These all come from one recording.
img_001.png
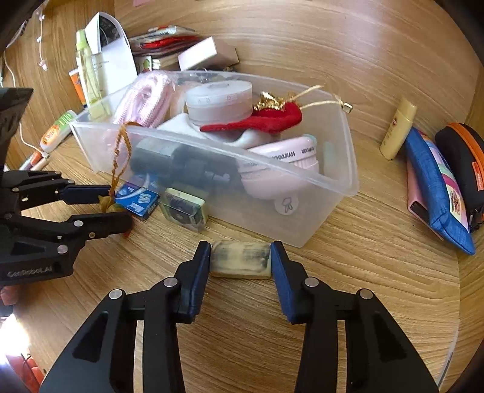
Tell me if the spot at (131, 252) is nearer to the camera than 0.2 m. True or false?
true
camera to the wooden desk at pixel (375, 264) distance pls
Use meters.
0.123 m
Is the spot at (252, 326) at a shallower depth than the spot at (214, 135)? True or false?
true
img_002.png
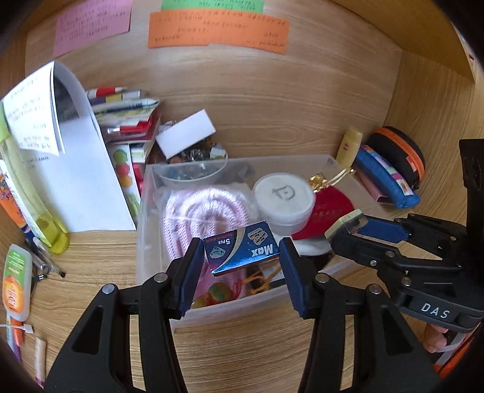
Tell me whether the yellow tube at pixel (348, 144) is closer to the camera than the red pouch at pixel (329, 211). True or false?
false
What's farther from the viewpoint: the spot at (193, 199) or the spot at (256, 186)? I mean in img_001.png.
the spot at (193, 199)
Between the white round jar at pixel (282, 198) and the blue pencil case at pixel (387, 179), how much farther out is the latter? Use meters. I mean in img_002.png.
0.097 m
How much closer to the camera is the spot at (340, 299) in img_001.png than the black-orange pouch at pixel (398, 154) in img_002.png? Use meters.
0.208 m
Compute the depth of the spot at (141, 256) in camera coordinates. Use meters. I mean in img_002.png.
0.109 m
